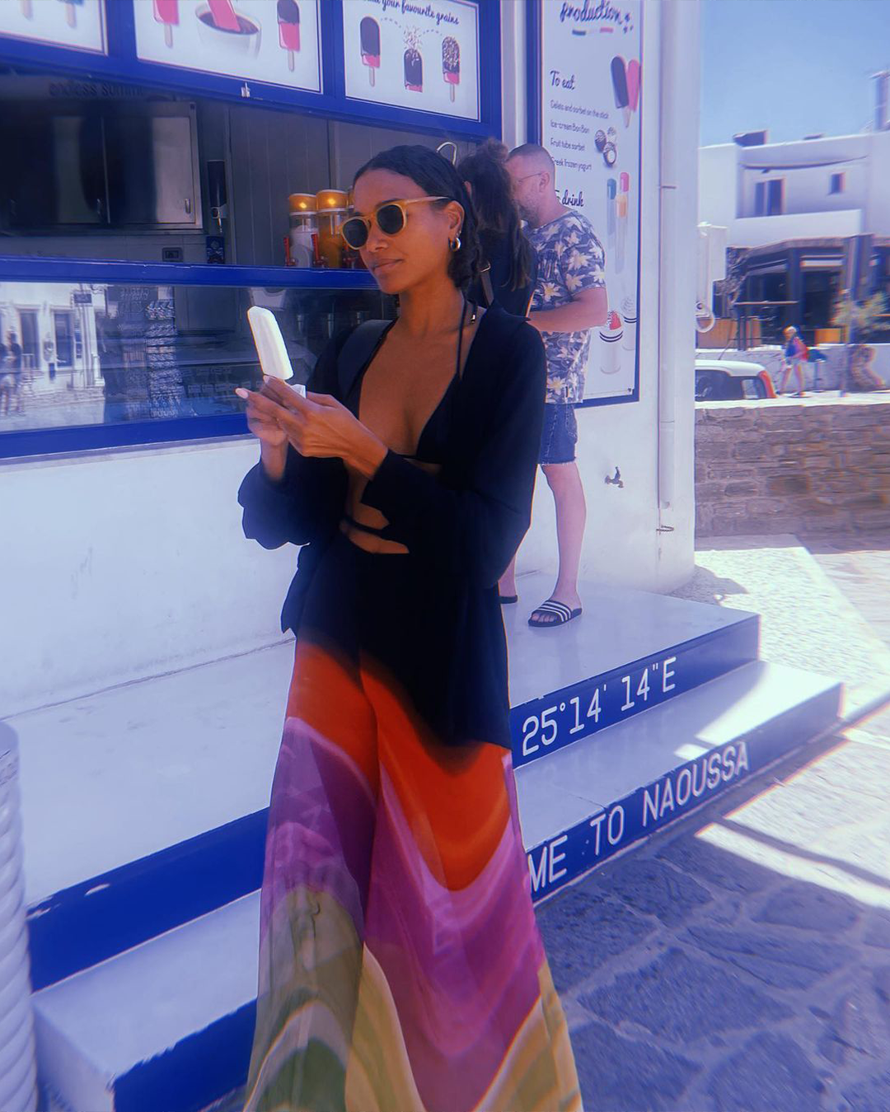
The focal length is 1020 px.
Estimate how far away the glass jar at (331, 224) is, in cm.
449.2
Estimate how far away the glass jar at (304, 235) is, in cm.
453.5
